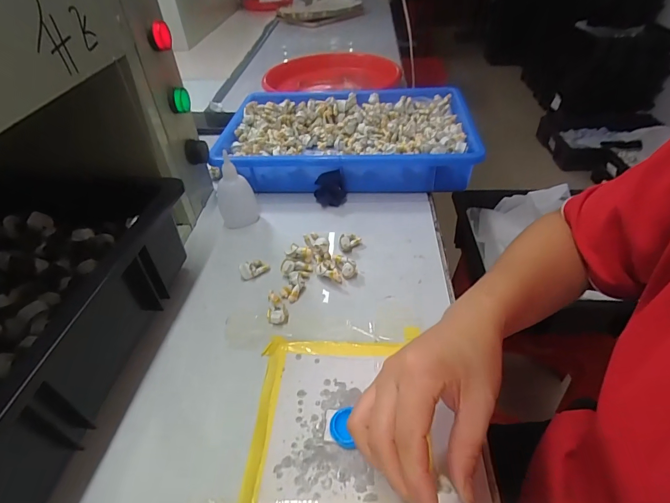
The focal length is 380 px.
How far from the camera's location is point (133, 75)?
14.67 inches

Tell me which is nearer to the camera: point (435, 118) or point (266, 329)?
point (266, 329)

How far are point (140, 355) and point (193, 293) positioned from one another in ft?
0.261

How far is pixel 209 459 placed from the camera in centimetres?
28.7

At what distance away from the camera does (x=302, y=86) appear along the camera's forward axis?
96.5cm

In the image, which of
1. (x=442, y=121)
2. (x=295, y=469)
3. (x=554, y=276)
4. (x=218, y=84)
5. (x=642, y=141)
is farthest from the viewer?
(x=642, y=141)

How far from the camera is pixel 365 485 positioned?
0.862ft

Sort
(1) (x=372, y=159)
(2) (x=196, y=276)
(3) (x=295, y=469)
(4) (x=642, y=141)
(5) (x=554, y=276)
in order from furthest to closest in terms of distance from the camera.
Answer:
1. (4) (x=642, y=141)
2. (1) (x=372, y=159)
3. (2) (x=196, y=276)
4. (5) (x=554, y=276)
5. (3) (x=295, y=469)

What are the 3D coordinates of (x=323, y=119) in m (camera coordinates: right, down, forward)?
(-0.021, -0.232, 0.671)

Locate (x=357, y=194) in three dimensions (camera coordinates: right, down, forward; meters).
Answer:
(0.031, -0.079, 0.534)

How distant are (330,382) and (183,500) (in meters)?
0.133

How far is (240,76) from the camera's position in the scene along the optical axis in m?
1.023

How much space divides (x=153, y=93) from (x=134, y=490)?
362mm

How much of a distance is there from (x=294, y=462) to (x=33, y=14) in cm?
35.7

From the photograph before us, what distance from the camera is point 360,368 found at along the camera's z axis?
33.0 centimetres

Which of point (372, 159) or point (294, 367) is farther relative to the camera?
point (372, 159)

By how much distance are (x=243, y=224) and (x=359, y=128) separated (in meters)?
0.271

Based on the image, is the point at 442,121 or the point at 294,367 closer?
the point at 294,367

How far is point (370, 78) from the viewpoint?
93.0 centimetres

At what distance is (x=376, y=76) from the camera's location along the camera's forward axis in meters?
0.957

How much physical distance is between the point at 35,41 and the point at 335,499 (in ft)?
1.217

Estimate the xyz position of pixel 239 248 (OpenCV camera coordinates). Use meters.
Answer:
(-0.116, -0.003, 0.466)

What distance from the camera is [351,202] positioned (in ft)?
1.726
